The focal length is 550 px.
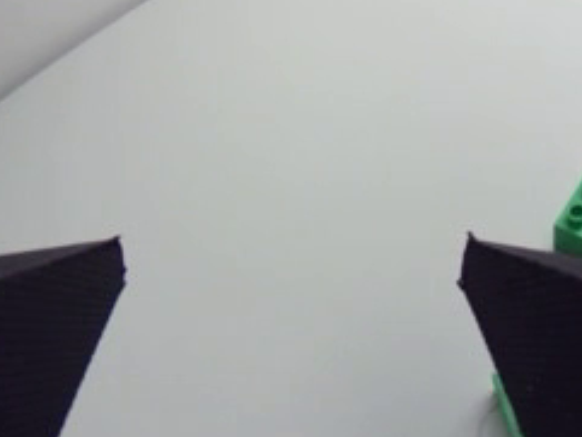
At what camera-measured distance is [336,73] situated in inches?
14.02

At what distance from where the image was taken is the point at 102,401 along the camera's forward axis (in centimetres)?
25.7

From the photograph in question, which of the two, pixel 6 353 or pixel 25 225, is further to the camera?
pixel 25 225

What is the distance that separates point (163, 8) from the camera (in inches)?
21.39

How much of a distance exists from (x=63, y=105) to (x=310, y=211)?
0.311 metres

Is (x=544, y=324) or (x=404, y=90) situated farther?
(x=404, y=90)

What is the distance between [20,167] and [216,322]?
0.910 ft

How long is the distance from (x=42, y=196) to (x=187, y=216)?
5.95 inches

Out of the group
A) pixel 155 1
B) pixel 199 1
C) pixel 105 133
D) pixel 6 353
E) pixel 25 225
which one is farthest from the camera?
pixel 155 1

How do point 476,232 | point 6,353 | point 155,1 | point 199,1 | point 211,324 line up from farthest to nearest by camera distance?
point 155,1, point 199,1, point 211,324, point 476,232, point 6,353

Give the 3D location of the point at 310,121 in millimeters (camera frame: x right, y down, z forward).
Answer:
(12, -59, 336)

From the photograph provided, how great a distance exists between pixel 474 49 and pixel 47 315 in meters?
0.310

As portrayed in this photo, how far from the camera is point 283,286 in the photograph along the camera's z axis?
0.267 metres

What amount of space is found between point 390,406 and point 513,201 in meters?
0.111

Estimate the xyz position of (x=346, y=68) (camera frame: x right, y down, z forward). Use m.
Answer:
(0.038, -0.099, 0.356)

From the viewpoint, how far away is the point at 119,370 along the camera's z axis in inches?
10.51

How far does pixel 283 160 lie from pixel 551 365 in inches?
10.03

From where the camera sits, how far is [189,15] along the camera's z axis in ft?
1.650

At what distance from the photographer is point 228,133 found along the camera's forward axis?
0.359 m

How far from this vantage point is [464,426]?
7.58 inches

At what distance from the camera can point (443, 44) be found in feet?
1.100

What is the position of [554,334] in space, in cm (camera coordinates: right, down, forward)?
(4.0, 2.0, 7.7)

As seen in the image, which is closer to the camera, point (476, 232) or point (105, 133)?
point (476, 232)
